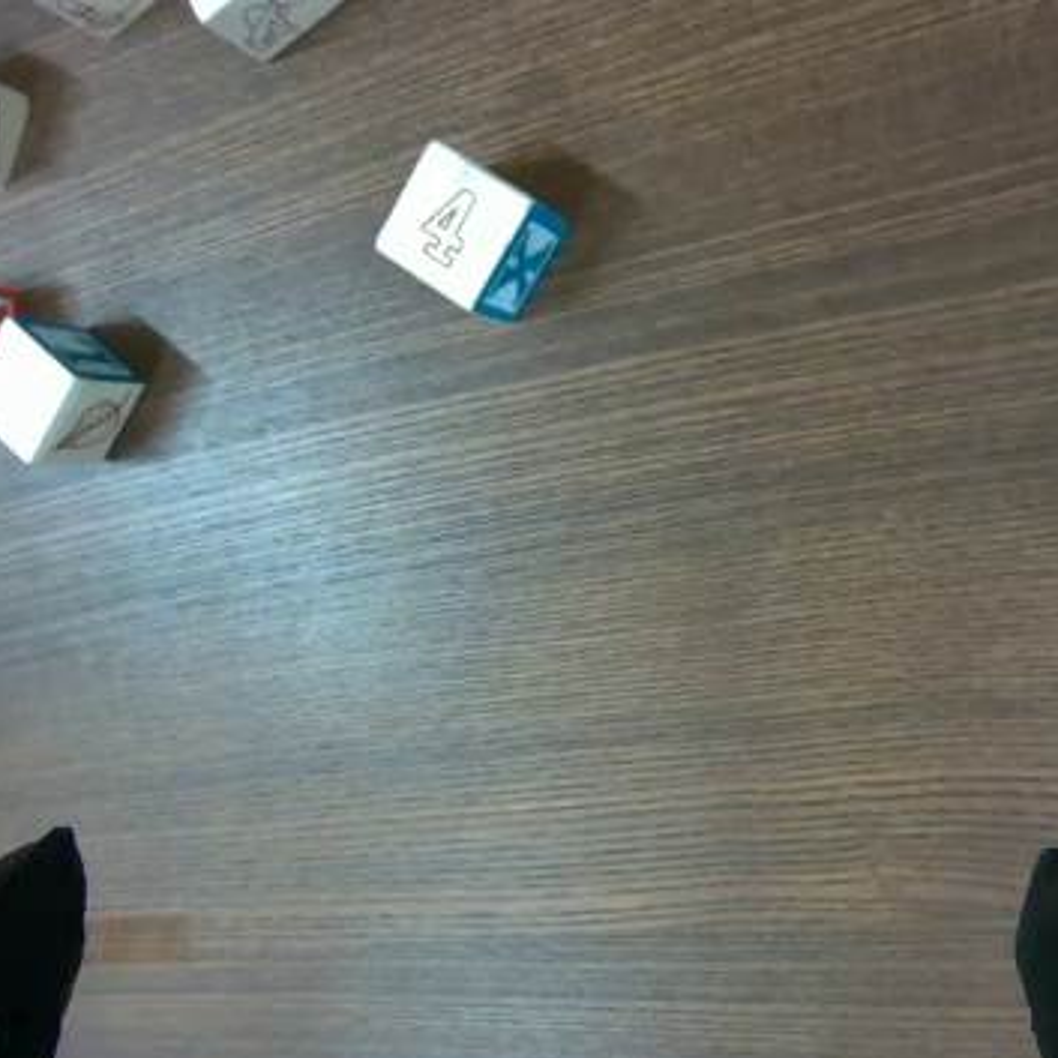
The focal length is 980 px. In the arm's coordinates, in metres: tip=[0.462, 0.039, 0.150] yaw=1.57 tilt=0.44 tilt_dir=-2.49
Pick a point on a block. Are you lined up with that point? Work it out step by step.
Block: pixel (472, 235)
Spot straight below the gripper: (727, 624)
Error right in the picture ≈ -0.058 m
Error up in the picture ≈ 0.094 m
Picture right, in the arm's axes = (cos(yaw), sin(yaw)) = (cos(1.57), sin(1.57)) = (0.001, 1.000)
Picture up, in the arm's axes = (-sin(yaw), cos(yaw)) = (-1.000, 0.001)
Move = error right × picture right + error up × picture up = -0.058 × (0.001, 1.000) + 0.094 × (-1.000, 0.001) = (-0.094, -0.058) m
Goal = tip + move = (0.462, 0.039) + (-0.094, -0.058) = (0.368, -0.019) m
Distance to move = √((-0.094)² + (-0.058)²) = 0.110 m
Lined up (within 0.02 m)? 0.110 ≥ 0.02, so no
